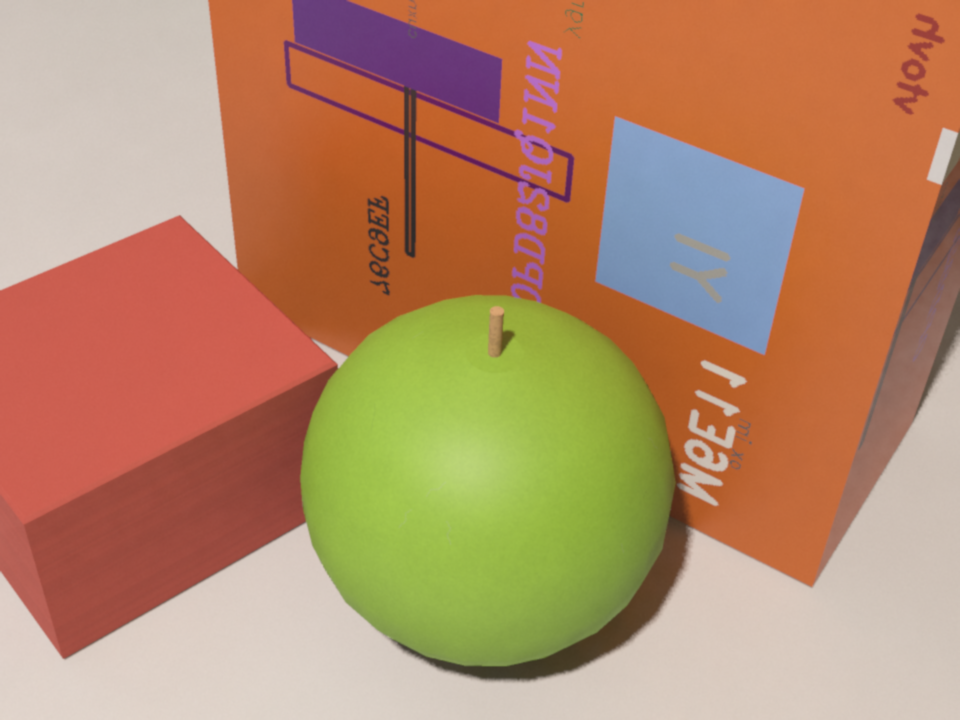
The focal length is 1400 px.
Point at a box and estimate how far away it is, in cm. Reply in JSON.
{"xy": [144, 428], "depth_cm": 27.1}
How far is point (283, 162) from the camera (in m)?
0.321
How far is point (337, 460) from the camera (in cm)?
25.5
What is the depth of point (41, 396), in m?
0.277
